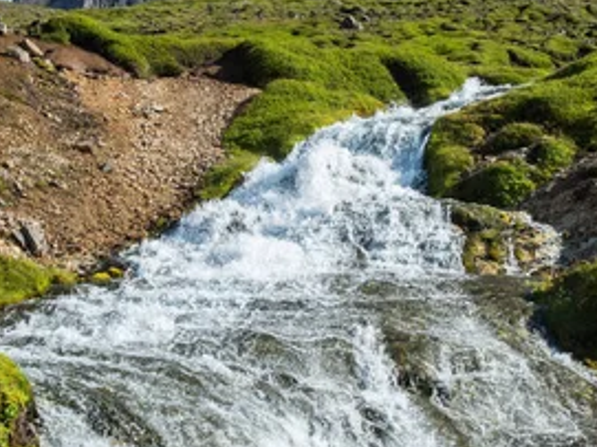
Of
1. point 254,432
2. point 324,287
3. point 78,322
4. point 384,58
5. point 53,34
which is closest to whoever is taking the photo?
point 254,432

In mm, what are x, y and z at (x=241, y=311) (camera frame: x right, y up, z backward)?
(-1633, -2507, -22957)

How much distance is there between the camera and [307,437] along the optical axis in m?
16.7

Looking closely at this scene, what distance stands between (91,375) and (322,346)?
5726mm

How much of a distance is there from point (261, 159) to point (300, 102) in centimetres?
938

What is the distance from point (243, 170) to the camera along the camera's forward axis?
1534 inches

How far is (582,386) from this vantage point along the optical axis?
19599 mm

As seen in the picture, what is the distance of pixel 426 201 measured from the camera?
32927 millimetres

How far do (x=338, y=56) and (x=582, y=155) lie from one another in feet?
86.5

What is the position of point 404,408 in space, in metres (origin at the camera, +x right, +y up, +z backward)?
(2.37, -4.16, -18.11)

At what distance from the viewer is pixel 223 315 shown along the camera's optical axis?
73.8ft

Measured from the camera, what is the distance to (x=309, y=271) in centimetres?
2839

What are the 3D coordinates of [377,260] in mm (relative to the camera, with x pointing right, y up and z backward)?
(2918, -1387, -29879)

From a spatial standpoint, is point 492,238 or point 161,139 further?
point 161,139

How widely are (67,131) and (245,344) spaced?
70.7 feet

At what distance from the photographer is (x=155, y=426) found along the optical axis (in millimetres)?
15713

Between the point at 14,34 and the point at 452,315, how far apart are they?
1321 inches

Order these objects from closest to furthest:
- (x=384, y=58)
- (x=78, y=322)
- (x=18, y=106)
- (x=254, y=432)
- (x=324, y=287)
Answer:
1. (x=254, y=432)
2. (x=78, y=322)
3. (x=324, y=287)
4. (x=18, y=106)
5. (x=384, y=58)

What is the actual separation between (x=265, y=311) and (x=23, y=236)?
1026cm

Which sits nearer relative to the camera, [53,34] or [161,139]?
[161,139]

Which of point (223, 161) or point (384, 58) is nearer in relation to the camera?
point (223, 161)

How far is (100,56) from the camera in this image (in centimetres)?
5014

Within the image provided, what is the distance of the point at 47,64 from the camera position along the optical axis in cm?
4387
